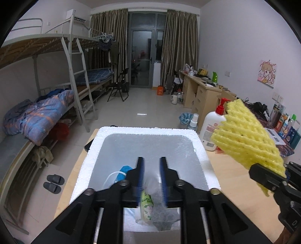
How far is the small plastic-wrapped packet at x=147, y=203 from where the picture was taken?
18 cm.
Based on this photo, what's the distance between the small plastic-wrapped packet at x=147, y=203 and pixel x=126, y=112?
204 cm.
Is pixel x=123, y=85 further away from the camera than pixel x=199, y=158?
Yes.
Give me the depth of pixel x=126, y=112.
212 cm.
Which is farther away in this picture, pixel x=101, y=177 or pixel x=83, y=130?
Pixel x=83, y=130.
